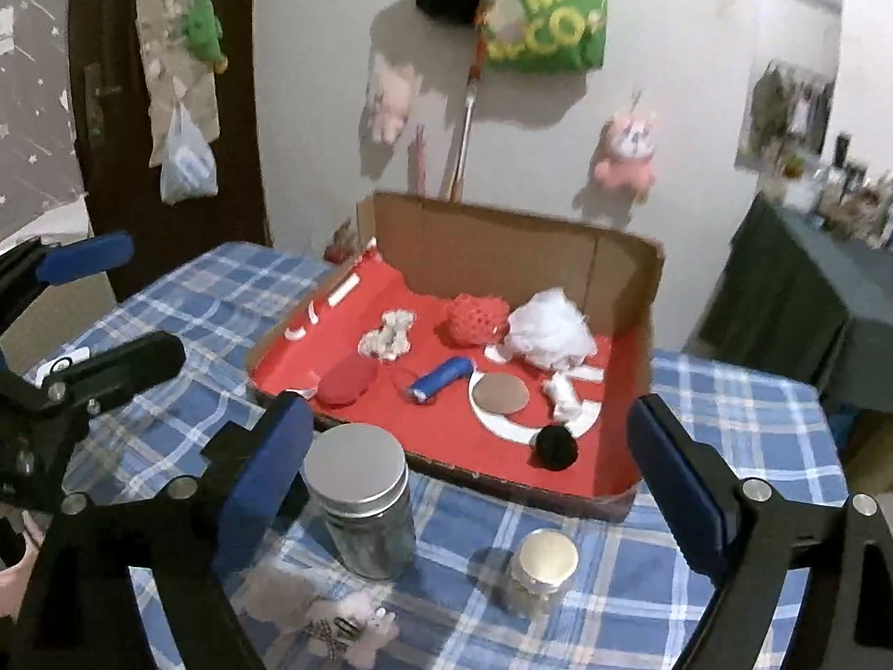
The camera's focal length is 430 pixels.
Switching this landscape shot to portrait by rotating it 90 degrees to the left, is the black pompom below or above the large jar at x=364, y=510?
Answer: above
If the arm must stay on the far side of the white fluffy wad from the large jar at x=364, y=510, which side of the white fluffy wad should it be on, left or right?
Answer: right
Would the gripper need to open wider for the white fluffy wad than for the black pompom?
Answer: yes
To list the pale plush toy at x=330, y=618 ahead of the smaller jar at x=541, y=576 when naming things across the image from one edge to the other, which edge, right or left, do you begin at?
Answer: left
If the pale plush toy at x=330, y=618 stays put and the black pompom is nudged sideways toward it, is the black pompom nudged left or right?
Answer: left
